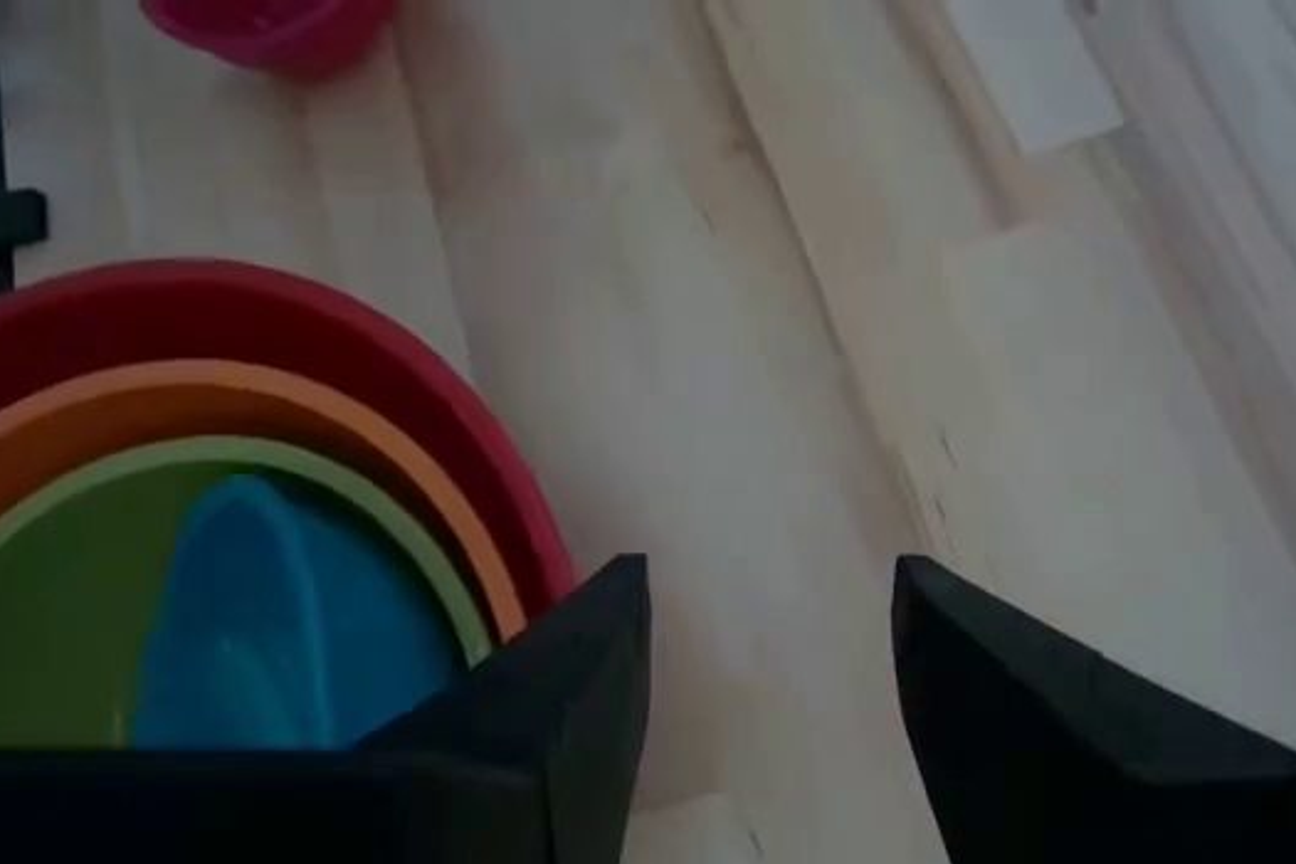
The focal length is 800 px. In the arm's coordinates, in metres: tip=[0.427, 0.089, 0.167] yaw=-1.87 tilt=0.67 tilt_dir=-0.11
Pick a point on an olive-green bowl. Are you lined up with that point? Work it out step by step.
Olive-green bowl: pixel (23, 615)
Spot straight below the gripper: (800, 647)
Gap right in the picture ≈ -0.229 m
Gap up in the picture ≈ 0.007 m
Picture right, in the arm's axes = (cos(yaw), sin(yaw)) = (cos(-1.87), sin(-1.87)) = (-0.295, -0.956)
Picture up, in the arm's axes = (-sin(yaw), cos(yaw)) = (0.956, -0.295)
Move = gap right · picture right + gap up · picture up = -0.229 · (-0.295, -0.956) + 0.007 · (0.956, -0.295) = (0.074, 0.217) m
Target = tip + move = (0.427, 0.089) + (0.074, 0.217) = (0.501, 0.306) m
Distance to move = √(0.074² + 0.217²) = 0.229 m
Lined up (within 0.02 m)? 0.229 ≥ 0.02, so no
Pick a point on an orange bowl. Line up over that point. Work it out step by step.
Orange bowl: pixel (171, 393)
Spot straight below the gripper: (800, 647)
Gap right in the picture ≈ -0.170 m
Gap up in the picture ≈ 0.065 m
Picture right, in the arm's axes = (cos(yaw), sin(yaw)) = (cos(-1.87), sin(-1.87)) = (-0.295, -0.956)
Picture up, in the arm's axes = (-sin(yaw), cos(yaw)) = (0.956, -0.295)
Move = gap right · picture right + gap up · picture up = -0.170 · (-0.295, -0.956) + 0.065 · (0.956, -0.295) = (0.112, 0.143) m
Target = tip + move = (0.427, 0.089) + (0.112, 0.143) = (0.539, 0.232) m
Distance to move = √(0.112² + 0.143²) = 0.182 m
Already lined up (within 0.02 m)? 0.182 ≥ 0.02, so no
